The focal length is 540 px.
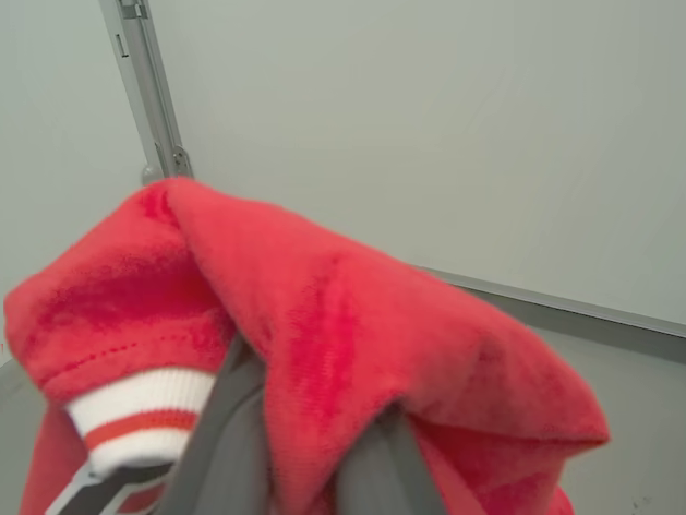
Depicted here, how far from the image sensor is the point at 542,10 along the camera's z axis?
627mm

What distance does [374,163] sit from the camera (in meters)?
0.835

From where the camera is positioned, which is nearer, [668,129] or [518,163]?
[668,129]

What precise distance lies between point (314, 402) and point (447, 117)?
715mm

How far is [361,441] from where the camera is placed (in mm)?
74

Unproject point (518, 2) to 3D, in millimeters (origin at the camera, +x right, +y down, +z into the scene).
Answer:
(201, -294, 634)

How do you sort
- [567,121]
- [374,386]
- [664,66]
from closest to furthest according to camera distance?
[374,386] → [664,66] → [567,121]

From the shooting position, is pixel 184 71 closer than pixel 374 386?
No

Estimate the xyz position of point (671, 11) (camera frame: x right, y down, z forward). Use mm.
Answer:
(337, -254, 578)

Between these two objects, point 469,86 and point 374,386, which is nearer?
point 374,386

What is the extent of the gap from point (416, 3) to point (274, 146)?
0.333m

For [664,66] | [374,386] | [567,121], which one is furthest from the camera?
[567,121]

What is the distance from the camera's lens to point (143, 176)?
898 mm

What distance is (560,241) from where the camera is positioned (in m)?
0.764

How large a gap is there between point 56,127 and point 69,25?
14.8cm

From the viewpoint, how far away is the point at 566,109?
67.3 centimetres

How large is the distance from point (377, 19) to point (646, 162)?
1.224ft

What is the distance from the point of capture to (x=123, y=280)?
9.8cm

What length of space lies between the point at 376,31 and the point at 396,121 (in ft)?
0.417

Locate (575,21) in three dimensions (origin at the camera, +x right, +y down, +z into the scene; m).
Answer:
(0.257, -0.264, 0.619)

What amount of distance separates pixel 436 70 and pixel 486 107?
81 millimetres

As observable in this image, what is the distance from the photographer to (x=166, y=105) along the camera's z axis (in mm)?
964

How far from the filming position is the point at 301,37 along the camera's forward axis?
0.778 metres
